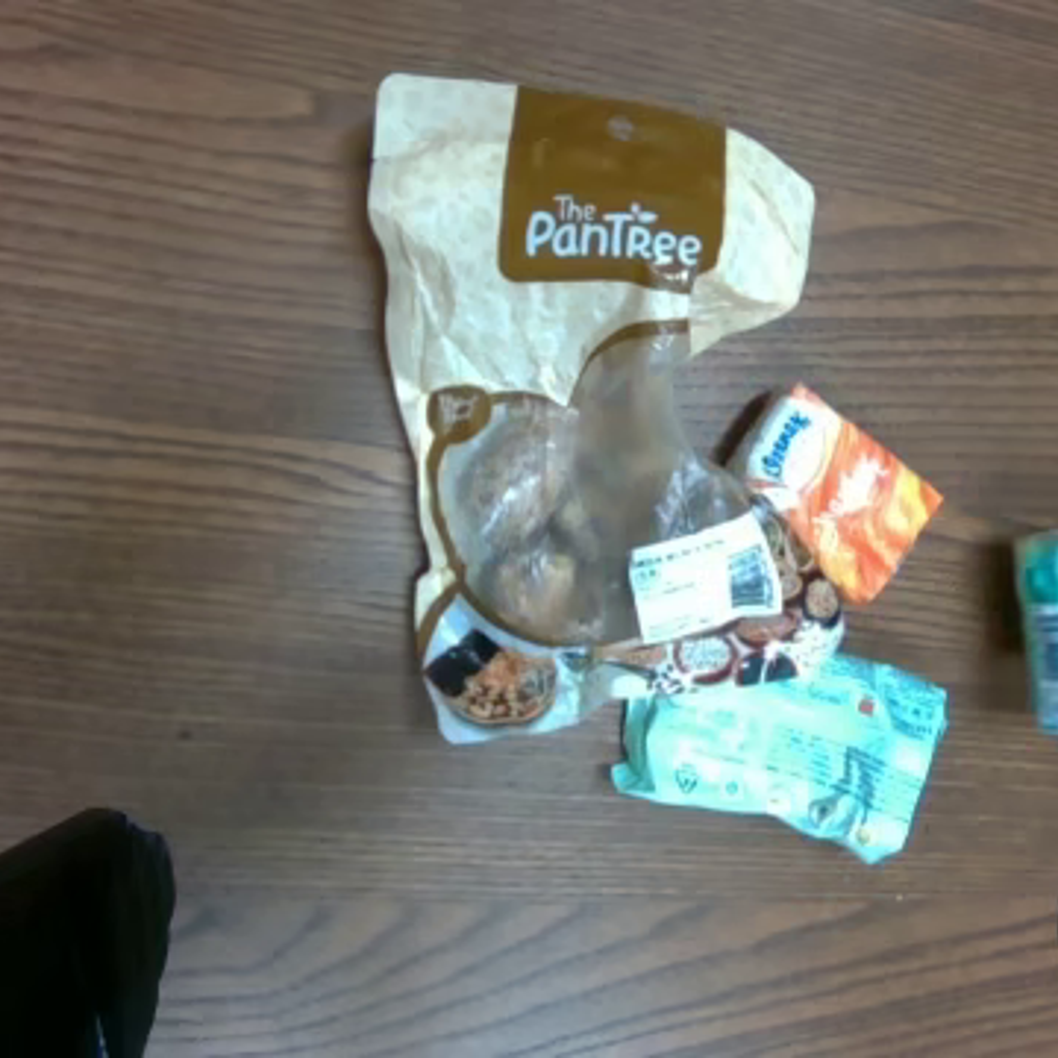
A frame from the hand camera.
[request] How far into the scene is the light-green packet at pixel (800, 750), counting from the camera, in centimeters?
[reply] I'd estimate 34.5 cm.
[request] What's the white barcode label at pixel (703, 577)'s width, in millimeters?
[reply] Around 31 mm, I'd say.
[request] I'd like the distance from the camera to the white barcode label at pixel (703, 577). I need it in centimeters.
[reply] That's 30.9 cm.
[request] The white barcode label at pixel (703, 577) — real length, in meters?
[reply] It's 0.047 m long.
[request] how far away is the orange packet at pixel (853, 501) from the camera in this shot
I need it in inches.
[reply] The orange packet at pixel (853, 501) sits about 13.8 in away.
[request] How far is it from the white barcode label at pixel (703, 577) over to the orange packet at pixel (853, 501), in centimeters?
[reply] Looks like 7.7 cm.
